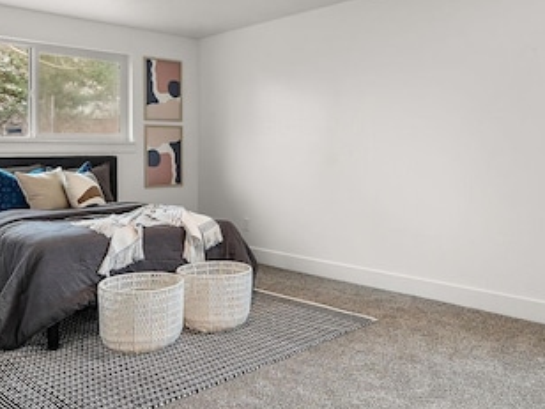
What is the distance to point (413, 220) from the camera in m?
4.25

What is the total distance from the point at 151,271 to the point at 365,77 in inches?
89.2

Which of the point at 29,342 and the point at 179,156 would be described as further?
the point at 179,156

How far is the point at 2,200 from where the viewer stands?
14.7ft

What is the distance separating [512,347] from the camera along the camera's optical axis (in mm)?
3125

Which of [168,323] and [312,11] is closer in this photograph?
[168,323]

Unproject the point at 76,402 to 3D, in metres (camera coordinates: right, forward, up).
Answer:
(-0.82, 2.53, -0.83)

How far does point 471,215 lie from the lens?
12.7 ft

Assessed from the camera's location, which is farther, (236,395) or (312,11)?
(312,11)

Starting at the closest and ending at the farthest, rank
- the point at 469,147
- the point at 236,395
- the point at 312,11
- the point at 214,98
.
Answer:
the point at 236,395, the point at 469,147, the point at 312,11, the point at 214,98

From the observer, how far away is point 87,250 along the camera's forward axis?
3.28 m

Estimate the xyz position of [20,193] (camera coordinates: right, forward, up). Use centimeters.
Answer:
(-193, 453, 9)

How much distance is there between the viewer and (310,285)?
4.61 meters

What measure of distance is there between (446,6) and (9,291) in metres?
3.28

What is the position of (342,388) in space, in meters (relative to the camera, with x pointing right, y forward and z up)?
(0.32, 2.64, -0.83)

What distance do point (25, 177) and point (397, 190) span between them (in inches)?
112

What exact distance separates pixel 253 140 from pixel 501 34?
2.66m

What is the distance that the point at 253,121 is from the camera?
5.59 meters

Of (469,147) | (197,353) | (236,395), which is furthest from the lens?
(469,147)

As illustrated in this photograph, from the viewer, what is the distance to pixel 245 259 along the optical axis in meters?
4.01

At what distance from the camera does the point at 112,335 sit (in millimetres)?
3071

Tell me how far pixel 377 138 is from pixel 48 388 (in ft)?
9.44

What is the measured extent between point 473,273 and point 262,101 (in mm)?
2610
